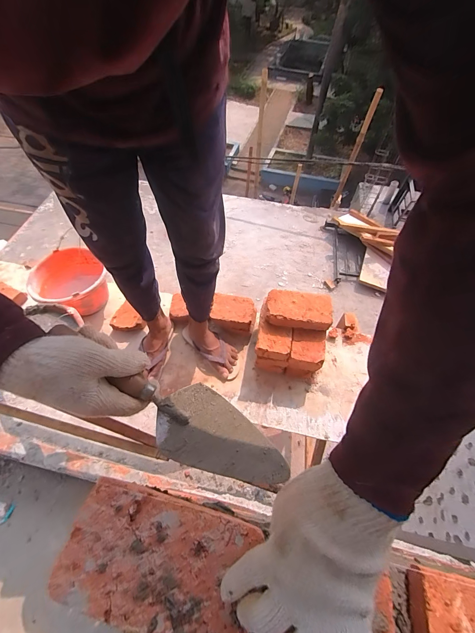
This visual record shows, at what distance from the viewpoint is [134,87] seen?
38.6 centimetres

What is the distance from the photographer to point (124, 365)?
290mm

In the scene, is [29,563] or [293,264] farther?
[293,264]

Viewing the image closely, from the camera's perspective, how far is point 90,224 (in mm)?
562

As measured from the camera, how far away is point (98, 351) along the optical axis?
0.273 metres

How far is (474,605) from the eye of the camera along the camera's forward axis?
31.7 centimetres

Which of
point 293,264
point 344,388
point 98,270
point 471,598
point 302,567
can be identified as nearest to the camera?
point 302,567

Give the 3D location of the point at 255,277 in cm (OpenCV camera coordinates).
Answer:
(18.2, -38.7, 281.2)

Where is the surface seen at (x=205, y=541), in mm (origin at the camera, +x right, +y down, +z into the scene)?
(-32, 224, 280)

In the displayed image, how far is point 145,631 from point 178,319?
2.748 feet

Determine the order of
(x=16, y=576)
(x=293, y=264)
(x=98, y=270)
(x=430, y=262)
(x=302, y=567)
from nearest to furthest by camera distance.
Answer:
(x=430, y=262)
(x=302, y=567)
(x=98, y=270)
(x=16, y=576)
(x=293, y=264)

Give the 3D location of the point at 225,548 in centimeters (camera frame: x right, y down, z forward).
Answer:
(-1.1, 23.0, 27.9)

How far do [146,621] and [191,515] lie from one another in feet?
0.277

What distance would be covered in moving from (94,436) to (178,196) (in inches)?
42.75

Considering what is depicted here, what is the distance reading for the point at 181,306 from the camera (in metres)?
1.015

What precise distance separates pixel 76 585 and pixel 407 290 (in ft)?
1.275

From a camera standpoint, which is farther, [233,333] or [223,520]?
[233,333]

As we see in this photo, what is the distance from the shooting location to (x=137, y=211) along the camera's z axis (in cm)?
61.2

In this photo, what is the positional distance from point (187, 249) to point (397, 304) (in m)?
0.480

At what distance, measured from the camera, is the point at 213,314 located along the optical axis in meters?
0.957

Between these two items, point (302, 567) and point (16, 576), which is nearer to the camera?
point (302, 567)

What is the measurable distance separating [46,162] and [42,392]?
1.321ft

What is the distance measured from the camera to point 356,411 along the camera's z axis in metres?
0.221
